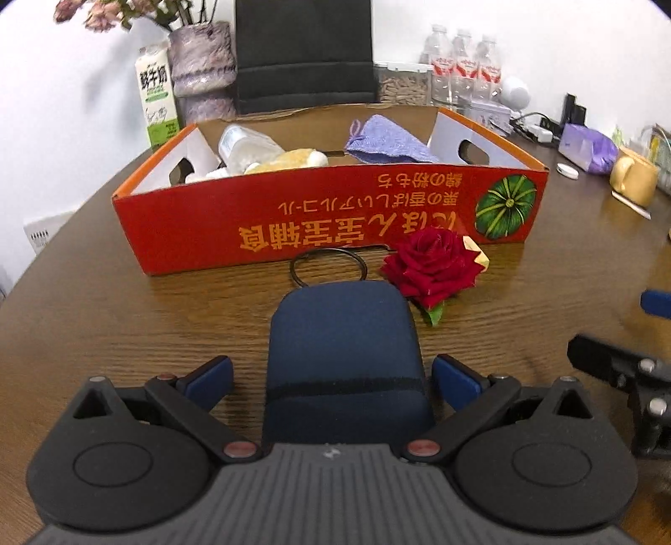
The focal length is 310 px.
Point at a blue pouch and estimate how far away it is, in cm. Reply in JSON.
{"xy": [342, 352], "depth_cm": 13.8}
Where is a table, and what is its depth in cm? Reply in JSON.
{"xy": [126, 318], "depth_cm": 19.4}
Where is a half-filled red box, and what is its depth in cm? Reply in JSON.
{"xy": [318, 226], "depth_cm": 21.3}
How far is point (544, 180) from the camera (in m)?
0.20
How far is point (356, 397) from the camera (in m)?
0.12
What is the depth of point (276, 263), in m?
0.23
